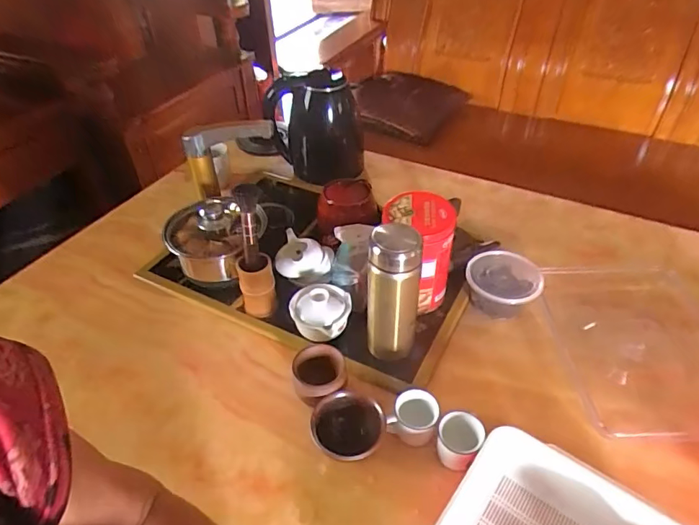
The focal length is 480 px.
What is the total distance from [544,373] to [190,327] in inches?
20.23

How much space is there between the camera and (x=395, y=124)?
4.347ft

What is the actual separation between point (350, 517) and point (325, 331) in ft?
0.75

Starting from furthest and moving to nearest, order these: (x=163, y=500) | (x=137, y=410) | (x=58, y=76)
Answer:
1. (x=58, y=76)
2. (x=137, y=410)
3. (x=163, y=500)

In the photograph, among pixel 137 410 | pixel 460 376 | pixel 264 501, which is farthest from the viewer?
pixel 460 376

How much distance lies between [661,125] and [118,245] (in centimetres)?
157.7

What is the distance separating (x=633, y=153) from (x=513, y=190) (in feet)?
2.71

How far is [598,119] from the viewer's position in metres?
1.53

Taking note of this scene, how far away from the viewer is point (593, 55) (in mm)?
1465

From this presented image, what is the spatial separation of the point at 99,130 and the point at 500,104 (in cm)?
120.4

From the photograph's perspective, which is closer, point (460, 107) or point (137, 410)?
point (137, 410)

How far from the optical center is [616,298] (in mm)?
774

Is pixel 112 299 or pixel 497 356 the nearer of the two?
pixel 497 356

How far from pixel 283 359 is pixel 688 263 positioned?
2.279 feet

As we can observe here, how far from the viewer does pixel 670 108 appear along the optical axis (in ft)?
4.90

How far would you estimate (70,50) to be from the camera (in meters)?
1.22

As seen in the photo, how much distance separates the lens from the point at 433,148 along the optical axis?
4.372 feet

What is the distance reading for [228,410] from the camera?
632 mm

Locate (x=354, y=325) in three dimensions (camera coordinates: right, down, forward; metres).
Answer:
(0.007, 0.093, 0.717)

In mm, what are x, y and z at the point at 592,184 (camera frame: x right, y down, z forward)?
(760, -242, 1513)

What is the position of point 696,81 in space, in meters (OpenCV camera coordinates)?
(1.044, -0.543, 1.458)

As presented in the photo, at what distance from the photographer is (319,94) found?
0.85 meters

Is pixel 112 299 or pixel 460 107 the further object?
pixel 460 107
